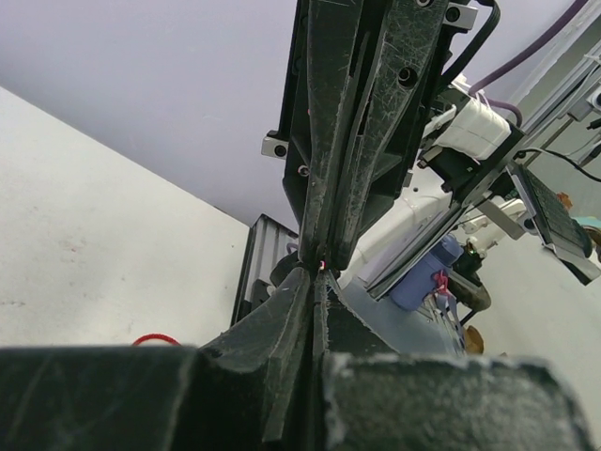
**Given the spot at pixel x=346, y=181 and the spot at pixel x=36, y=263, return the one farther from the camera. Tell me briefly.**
I think the spot at pixel x=36, y=263.

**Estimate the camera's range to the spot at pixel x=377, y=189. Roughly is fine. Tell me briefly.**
Somewhere near 19 cm.

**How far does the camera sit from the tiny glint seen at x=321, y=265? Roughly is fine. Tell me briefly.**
Roughly 14 cm.

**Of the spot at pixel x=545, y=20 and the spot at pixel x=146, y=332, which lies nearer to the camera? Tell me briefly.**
Pretty sure it's the spot at pixel x=146, y=332.

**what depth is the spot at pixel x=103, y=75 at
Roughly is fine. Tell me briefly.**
Around 71 cm.

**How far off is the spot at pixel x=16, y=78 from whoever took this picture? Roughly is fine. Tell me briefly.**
It's about 71 cm away.

